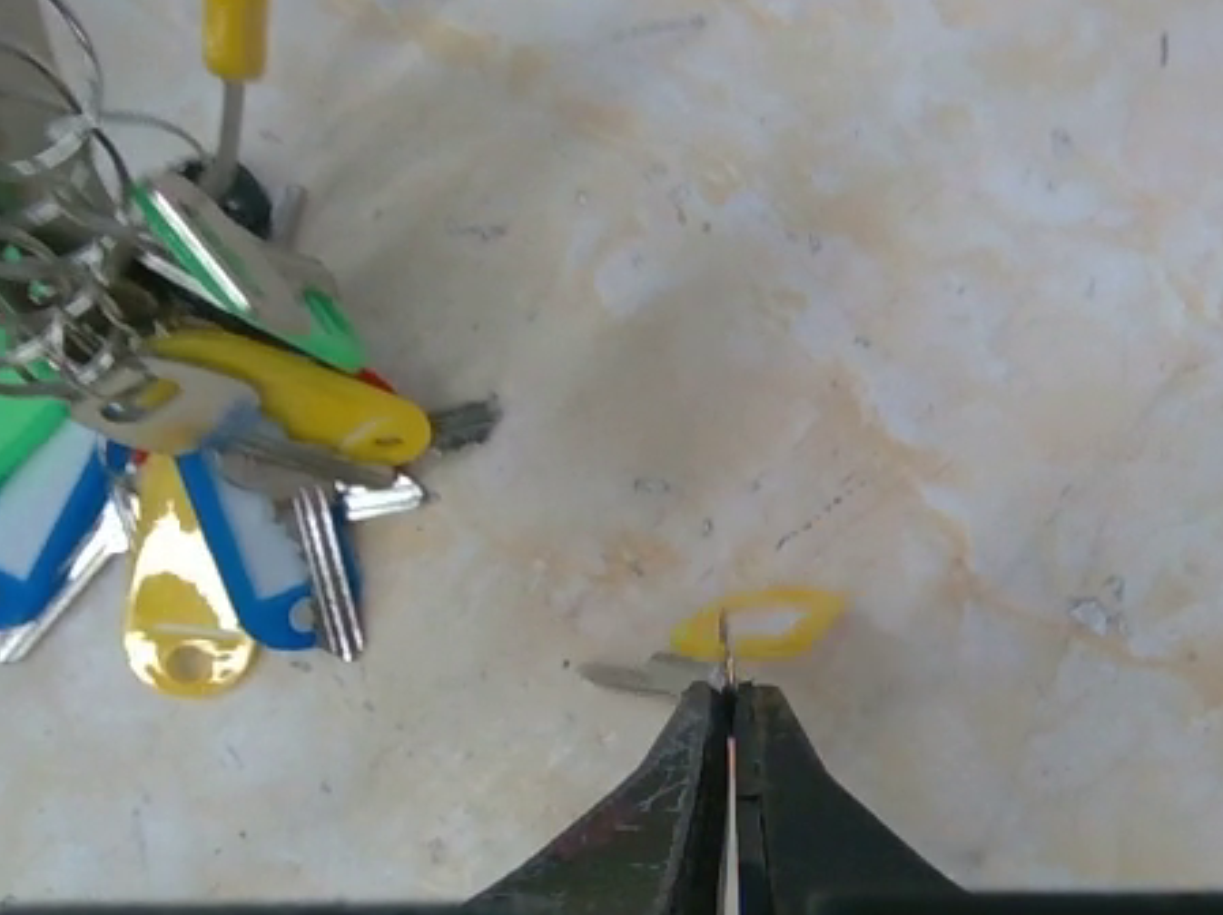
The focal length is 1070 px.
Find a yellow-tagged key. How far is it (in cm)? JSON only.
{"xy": [328, 409], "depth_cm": 17.0}
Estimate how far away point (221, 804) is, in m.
0.19
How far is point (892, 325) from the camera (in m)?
0.21
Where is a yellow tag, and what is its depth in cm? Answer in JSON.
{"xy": [813, 608], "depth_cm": 19.8}
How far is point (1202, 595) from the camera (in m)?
0.20
